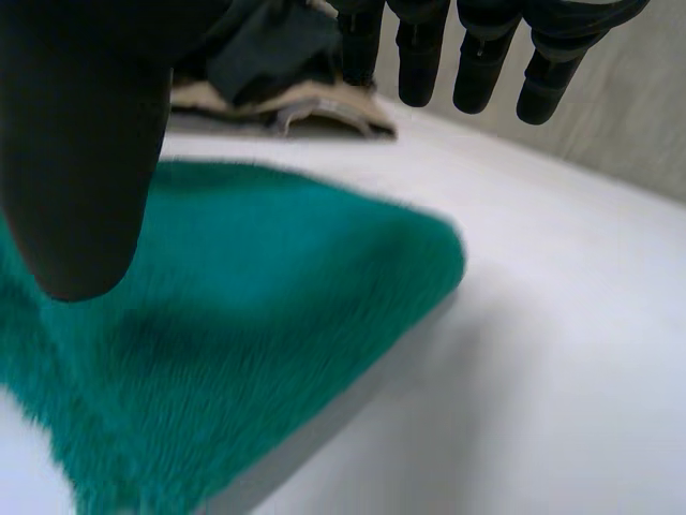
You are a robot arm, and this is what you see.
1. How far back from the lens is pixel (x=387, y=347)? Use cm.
Approximately 20.3 centimetres
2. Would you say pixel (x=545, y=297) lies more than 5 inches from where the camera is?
Yes
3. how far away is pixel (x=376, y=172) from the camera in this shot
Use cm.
Approximately 42.6 centimetres
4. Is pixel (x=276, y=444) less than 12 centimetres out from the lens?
No
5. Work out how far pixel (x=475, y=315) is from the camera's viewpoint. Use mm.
Approximately 248 millimetres
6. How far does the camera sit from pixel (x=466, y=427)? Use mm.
Approximately 181 millimetres
